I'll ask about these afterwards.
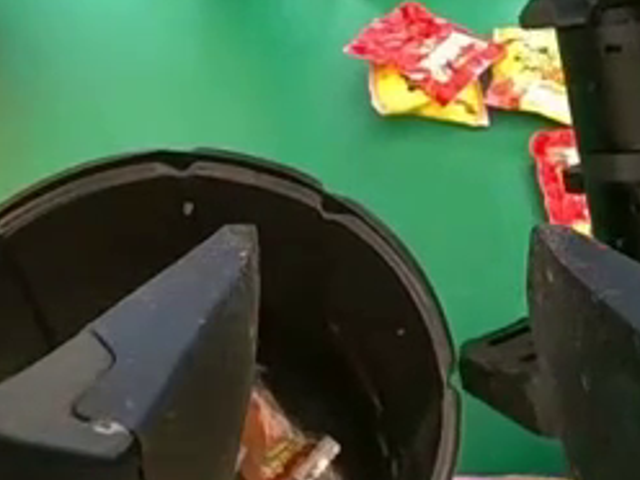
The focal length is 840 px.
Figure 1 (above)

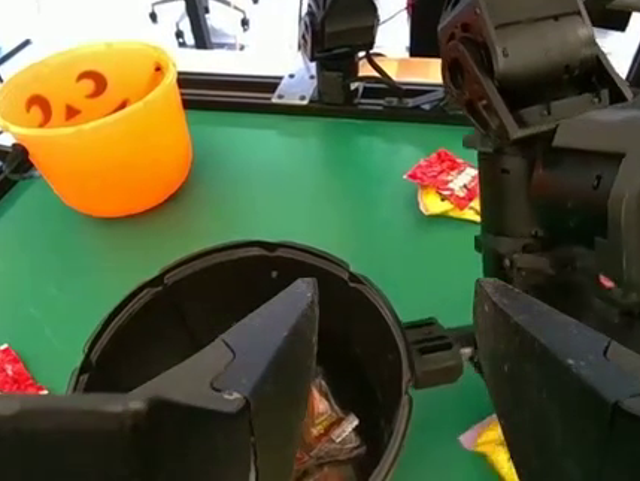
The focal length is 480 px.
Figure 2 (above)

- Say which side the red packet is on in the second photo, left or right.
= right
